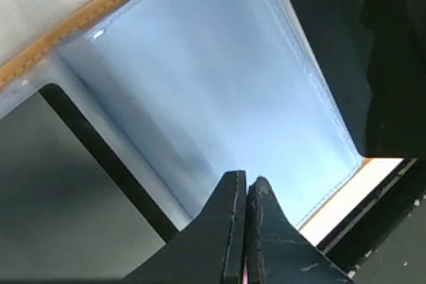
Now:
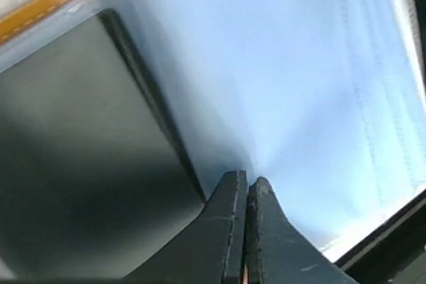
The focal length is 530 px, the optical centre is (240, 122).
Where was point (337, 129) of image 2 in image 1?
hidden
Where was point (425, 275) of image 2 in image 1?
out of view
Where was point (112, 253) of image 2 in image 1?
out of view
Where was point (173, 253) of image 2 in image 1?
on the gripper
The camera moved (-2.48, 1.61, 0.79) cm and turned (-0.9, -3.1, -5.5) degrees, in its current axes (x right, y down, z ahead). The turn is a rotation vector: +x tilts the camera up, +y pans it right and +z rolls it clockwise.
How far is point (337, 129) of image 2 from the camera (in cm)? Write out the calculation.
Match in image 1: hidden, so can't triangulate
Depth: about 15.1 cm
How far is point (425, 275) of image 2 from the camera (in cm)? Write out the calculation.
Match in image 1: out of view, so can't triangulate
Depth: about 20.8 cm
